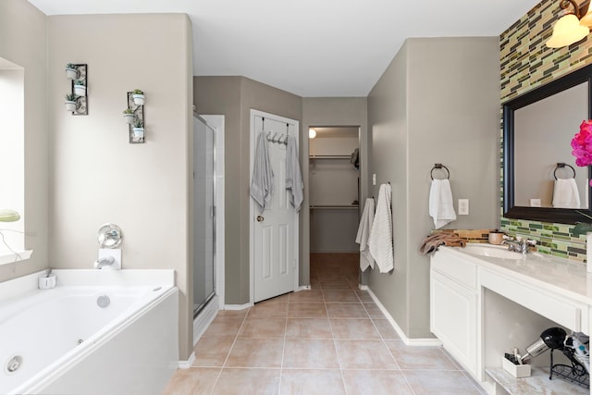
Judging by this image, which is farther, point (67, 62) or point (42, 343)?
point (67, 62)

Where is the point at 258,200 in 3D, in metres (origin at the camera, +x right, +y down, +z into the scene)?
(-0.40, 0.03, 3.18)

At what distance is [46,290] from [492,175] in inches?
127

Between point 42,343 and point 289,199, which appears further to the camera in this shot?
point 289,199

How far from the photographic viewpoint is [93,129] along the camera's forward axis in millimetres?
2029

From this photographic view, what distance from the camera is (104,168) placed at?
80.0 inches

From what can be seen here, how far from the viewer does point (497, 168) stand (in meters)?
2.31

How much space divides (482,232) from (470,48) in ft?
4.73

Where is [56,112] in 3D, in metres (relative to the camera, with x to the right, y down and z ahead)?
(-1.62, -0.58, 2.03)

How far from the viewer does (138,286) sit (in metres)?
2.01

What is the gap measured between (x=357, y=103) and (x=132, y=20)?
2583 mm

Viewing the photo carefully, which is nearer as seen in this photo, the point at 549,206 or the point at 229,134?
the point at 549,206

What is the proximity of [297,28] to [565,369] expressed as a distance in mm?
2731

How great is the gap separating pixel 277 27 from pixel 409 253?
2002mm

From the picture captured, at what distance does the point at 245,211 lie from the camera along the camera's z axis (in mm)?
3174

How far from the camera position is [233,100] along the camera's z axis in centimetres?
314

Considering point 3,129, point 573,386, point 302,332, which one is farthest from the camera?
point 302,332

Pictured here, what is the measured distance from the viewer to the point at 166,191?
2.04 metres

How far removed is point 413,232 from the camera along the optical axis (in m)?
2.35

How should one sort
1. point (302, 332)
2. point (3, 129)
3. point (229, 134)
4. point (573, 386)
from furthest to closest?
point (229, 134)
point (302, 332)
point (3, 129)
point (573, 386)

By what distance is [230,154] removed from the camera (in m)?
3.16

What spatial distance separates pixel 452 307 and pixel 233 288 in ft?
6.77

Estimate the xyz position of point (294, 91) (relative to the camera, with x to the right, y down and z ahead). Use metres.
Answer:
(-0.02, -1.28, 3.59)
